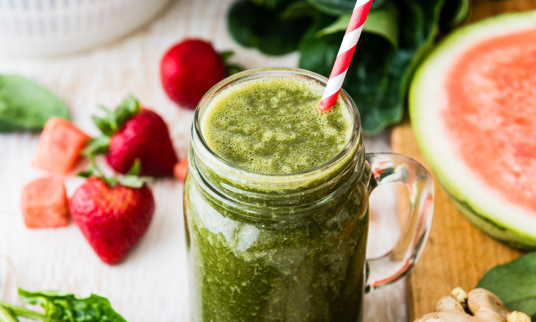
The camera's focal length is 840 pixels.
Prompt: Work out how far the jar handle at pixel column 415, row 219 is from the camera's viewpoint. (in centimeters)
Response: Roughly 36.4 centimeters.

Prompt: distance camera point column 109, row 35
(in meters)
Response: Roughly 0.522 meters.

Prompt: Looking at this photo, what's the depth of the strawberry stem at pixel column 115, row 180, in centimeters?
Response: Roughly 41.3 centimeters.

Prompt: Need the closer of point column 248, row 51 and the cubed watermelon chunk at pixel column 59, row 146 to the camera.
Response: The cubed watermelon chunk at pixel column 59, row 146.

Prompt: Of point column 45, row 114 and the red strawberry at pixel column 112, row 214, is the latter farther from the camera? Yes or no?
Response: No.

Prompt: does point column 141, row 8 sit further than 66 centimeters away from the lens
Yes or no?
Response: No.

